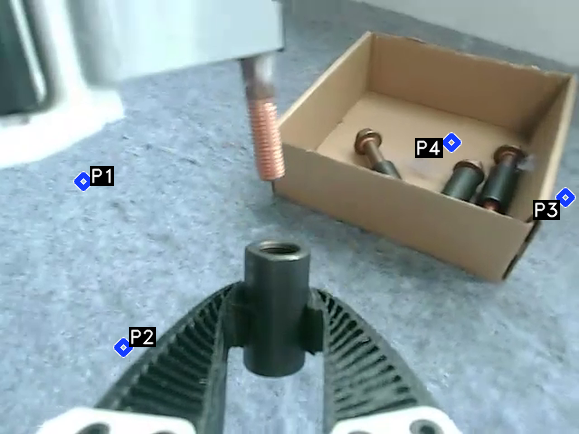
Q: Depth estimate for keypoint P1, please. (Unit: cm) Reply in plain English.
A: I'd estimate 29.0 cm.
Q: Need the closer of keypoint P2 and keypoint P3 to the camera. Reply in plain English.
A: Keypoint P2 is in front.
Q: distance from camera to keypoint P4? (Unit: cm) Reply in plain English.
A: The depth is 30.8 cm.
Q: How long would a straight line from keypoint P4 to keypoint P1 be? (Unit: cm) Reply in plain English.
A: Approximately 27.0 cm.
